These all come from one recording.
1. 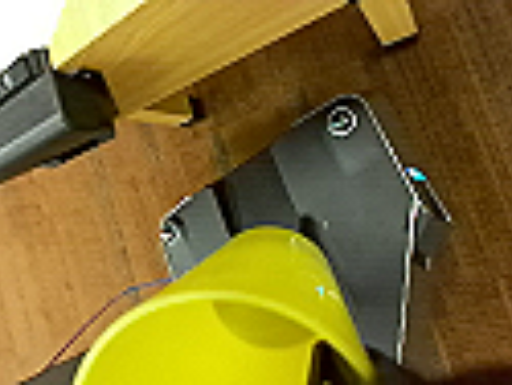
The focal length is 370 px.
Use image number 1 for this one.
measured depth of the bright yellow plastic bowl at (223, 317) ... 0.164 m
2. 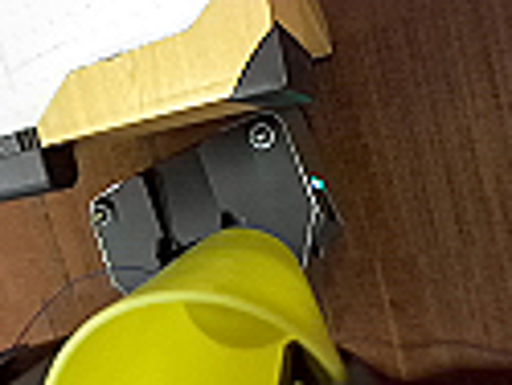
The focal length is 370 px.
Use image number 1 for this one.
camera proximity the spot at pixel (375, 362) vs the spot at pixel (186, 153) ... the spot at pixel (375, 362)
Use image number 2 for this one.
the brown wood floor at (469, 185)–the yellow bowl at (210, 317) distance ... 0.998 m
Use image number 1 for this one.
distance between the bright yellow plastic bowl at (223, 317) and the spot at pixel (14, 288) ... 2.255 m
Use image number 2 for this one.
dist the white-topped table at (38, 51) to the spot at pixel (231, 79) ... 0.217 m
